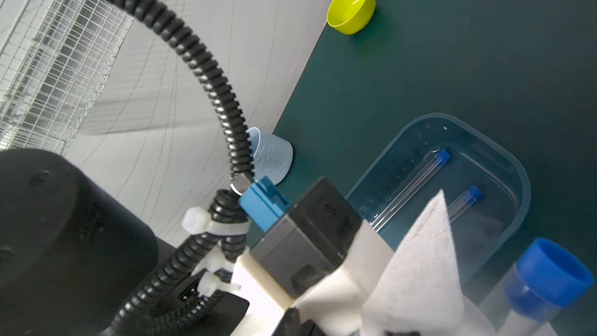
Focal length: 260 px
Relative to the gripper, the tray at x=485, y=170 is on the right.
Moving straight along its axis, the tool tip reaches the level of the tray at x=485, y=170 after 23 cm.
